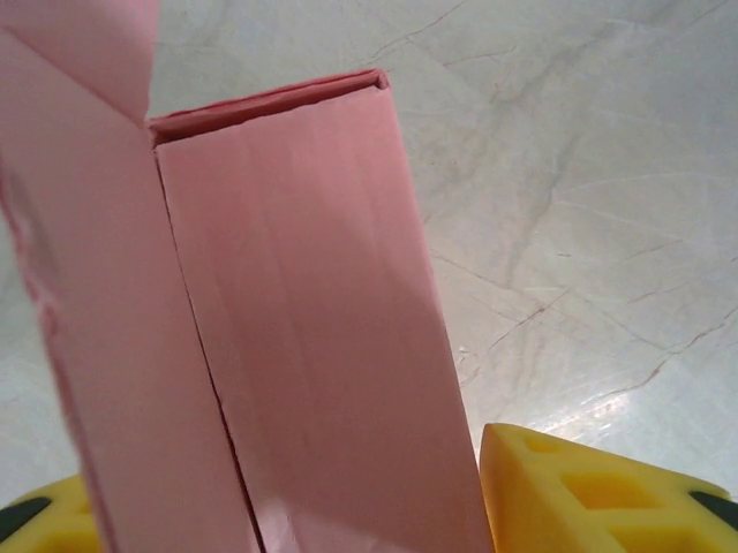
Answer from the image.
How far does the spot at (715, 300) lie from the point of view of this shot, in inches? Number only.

7.1

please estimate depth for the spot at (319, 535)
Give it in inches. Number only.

3.0

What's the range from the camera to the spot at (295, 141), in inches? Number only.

2.9

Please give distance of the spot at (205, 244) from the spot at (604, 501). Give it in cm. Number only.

7.6

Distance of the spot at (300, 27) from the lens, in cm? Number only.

16.9

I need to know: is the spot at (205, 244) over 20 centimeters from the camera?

nope

